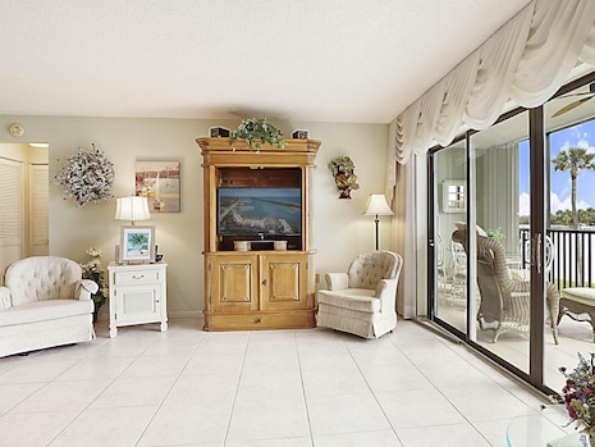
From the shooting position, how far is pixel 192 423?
263 centimetres

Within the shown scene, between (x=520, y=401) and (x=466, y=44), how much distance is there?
104 inches

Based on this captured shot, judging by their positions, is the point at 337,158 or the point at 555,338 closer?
the point at 555,338

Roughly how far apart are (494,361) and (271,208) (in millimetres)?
2997

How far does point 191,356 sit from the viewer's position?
3.96 metres

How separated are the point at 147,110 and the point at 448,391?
14.9ft

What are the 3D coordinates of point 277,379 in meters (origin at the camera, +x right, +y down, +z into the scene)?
(-0.15, 1.25, 3.30)

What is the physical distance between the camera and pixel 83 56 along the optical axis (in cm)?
353

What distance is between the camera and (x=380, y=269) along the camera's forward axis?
4.84 meters

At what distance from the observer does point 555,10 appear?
2152 mm

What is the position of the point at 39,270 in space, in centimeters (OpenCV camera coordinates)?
(-276, 51, 466)

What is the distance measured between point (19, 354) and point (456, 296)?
4.55 metres

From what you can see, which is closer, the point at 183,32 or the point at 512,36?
the point at 512,36

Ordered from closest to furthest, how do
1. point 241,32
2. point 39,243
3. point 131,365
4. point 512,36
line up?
point 512,36 < point 241,32 < point 131,365 < point 39,243

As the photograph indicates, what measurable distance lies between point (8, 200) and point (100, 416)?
15.5ft

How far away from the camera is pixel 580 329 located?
297 cm

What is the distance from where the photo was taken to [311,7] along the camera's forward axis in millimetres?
2597

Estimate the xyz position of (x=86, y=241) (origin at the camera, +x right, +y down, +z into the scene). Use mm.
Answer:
(-2696, 231, 5519)

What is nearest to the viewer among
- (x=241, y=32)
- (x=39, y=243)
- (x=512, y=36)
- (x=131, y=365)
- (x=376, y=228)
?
(x=512, y=36)

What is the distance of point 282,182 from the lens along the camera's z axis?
5413mm

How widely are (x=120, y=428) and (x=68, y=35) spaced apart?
8.97ft

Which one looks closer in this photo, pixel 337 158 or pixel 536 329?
pixel 536 329

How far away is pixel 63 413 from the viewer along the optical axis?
286cm
